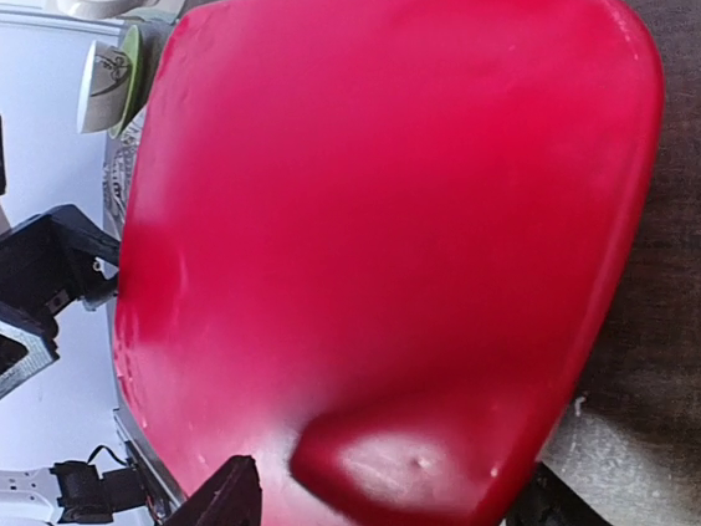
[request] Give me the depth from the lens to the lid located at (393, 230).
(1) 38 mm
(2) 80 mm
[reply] (2) 80 mm
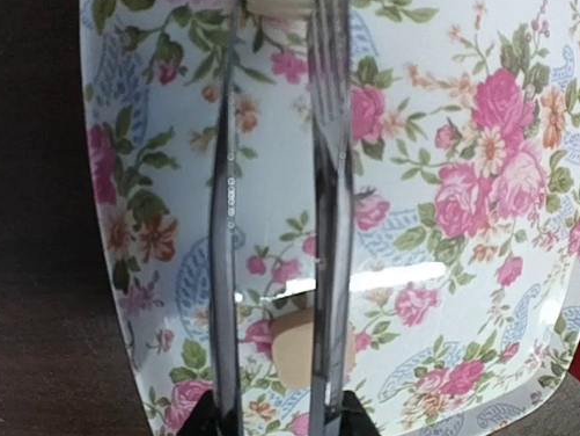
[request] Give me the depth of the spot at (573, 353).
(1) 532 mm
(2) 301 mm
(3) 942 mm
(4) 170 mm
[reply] (4) 170 mm
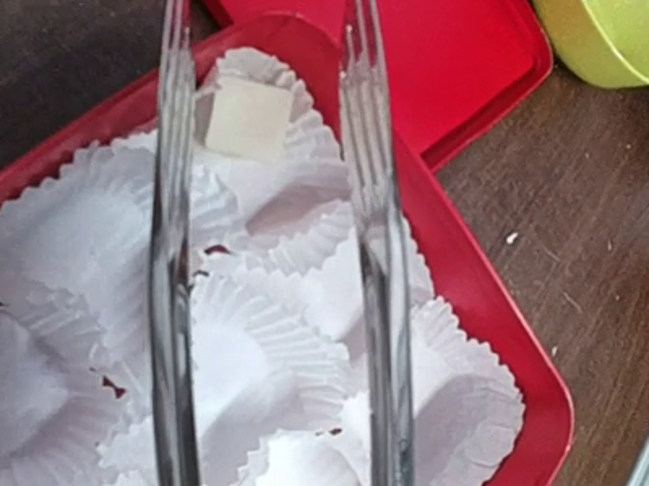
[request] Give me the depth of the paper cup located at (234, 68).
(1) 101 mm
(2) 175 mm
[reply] (2) 175 mm
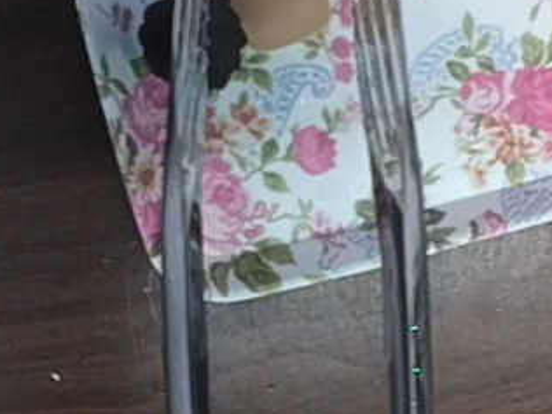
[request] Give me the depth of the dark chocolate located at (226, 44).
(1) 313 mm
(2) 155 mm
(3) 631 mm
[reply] (2) 155 mm
